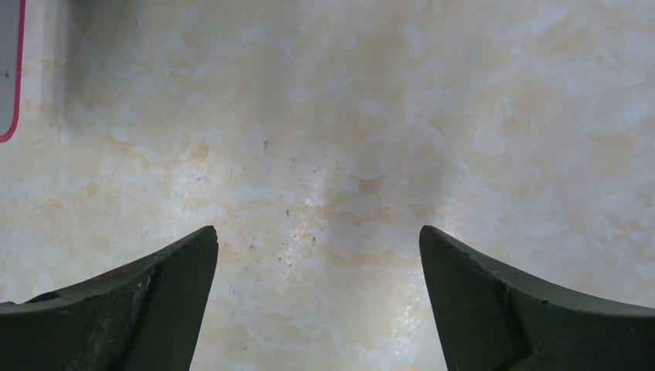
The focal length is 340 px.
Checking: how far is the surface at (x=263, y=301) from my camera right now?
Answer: Roughly 0.269 metres from the viewpoint.
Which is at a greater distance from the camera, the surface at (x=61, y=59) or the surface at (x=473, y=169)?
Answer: That's the surface at (x=61, y=59).
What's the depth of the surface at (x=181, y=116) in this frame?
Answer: I'd say 0.277 metres.
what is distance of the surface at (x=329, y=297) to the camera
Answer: It's roughly 0.258 metres from the lens.
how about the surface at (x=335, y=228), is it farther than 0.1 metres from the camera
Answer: Yes.
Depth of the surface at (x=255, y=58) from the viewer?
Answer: The depth is 0.263 metres.
